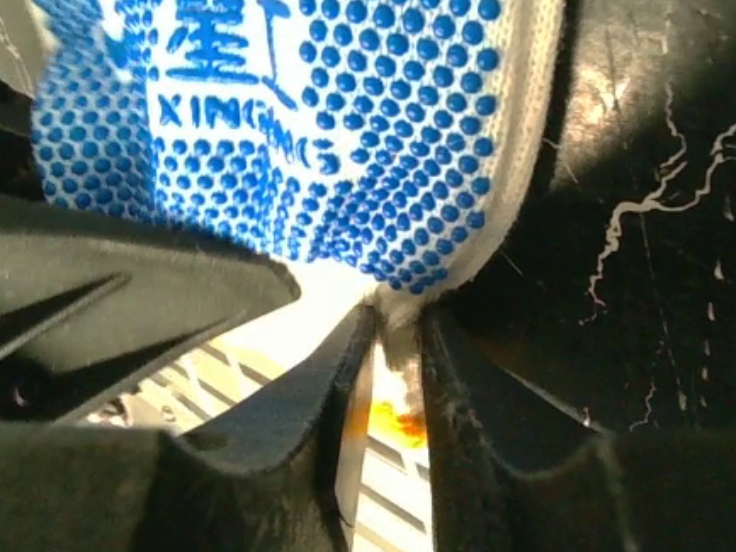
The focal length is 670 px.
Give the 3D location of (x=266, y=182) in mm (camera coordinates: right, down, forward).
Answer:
(-20, -18, 131)

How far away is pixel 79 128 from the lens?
0.145 meters

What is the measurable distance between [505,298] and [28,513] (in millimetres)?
108

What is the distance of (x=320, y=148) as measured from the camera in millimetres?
116

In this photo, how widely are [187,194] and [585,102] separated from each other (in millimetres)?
83

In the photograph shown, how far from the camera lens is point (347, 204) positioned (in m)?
0.122

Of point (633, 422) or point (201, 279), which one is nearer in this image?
point (633, 422)

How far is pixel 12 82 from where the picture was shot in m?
0.282

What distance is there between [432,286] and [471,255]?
0.012 meters

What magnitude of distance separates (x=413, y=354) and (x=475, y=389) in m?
0.056

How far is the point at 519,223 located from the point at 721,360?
0.040 m

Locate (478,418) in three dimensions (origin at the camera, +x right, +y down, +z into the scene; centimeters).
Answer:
(1.4, 1.7, 8.2)

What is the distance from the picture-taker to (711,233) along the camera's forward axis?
0.092m

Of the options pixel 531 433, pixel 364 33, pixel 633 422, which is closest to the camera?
pixel 531 433

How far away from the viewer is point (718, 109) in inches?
3.25

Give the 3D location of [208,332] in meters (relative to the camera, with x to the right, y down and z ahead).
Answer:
(-0.036, 0.013, 0.155)

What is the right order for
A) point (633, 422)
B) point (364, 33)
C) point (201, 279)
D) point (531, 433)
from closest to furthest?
point (531, 433) → point (364, 33) → point (633, 422) → point (201, 279)

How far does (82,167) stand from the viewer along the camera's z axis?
0.146m

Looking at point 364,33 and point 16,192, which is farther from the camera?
point 16,192

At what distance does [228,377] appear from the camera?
276 mm

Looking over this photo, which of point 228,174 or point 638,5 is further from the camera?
point 228,174

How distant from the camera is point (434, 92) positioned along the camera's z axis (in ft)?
0.341

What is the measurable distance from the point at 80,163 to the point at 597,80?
0.109 meters
